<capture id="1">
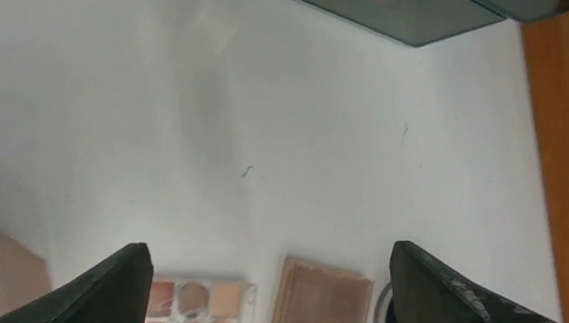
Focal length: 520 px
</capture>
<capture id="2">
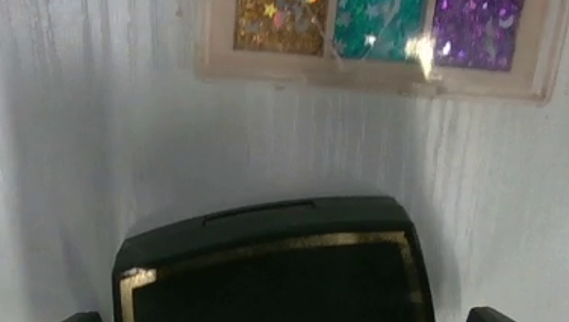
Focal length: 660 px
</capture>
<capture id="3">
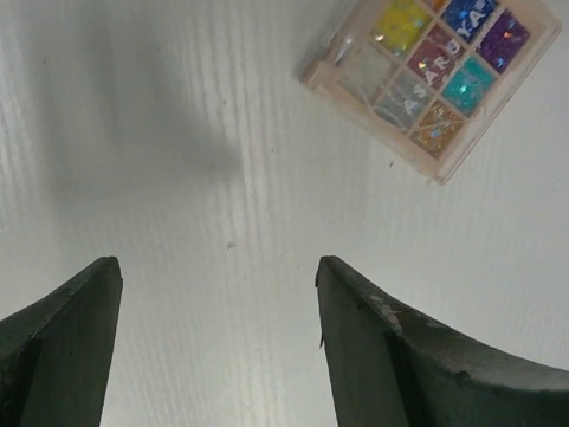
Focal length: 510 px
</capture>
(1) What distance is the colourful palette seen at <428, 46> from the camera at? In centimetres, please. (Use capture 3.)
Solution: 18.2
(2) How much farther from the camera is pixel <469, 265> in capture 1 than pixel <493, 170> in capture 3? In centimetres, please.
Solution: 19.2
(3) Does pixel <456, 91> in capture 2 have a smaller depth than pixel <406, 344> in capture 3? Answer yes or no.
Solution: no
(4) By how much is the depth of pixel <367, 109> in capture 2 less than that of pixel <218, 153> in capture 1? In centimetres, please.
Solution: 15.8
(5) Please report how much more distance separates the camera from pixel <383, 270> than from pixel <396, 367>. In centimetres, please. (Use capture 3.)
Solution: 14.1
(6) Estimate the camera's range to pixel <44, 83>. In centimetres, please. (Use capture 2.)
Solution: 13.2
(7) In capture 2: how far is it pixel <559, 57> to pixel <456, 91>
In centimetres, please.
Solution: 2.3
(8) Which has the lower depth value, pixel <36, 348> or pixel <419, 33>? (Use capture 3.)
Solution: pixel <36, 348>
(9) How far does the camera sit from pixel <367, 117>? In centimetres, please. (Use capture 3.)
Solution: 18.3
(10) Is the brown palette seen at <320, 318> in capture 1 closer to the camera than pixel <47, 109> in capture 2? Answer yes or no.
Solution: no
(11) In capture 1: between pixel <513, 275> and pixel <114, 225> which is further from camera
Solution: pixel <513, 275>
